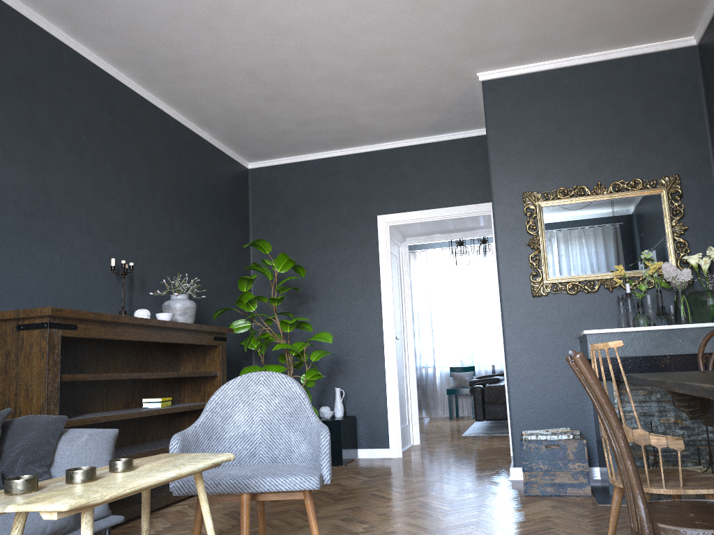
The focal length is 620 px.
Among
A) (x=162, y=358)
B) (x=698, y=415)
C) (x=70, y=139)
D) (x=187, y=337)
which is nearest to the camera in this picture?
(x=698, y=415)

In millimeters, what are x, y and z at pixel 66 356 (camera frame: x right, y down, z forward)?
(-1717, 467, 3656)

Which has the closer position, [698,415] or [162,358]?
[698,415]

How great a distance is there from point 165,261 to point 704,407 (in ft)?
12.5

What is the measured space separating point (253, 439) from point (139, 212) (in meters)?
2.46

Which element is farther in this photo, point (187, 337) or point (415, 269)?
point (415, 269)

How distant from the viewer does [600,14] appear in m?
4.01

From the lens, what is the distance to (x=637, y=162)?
435 cm

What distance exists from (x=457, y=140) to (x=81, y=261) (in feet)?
11.7

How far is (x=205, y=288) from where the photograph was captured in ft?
17.7

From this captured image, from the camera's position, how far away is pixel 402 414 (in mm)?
6237

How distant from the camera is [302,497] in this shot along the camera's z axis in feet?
8.24

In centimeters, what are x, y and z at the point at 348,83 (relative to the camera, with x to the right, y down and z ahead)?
(-6, -150, 479)

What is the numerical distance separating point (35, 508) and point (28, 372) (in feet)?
6.43

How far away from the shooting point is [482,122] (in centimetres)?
569

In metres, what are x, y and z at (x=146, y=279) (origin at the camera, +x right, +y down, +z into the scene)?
(-1.56, 0.02, 4.56)

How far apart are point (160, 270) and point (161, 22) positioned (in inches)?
71.0

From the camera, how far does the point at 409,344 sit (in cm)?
668

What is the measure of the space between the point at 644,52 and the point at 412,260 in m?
6.37

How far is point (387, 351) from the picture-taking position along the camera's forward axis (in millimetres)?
5780

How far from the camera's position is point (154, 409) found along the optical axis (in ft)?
12.7

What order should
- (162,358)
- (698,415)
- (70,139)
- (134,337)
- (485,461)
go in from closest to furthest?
(698,415) → (134,337) → (70,139) → (162,358) → (485,461)

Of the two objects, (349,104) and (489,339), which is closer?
(349,104)
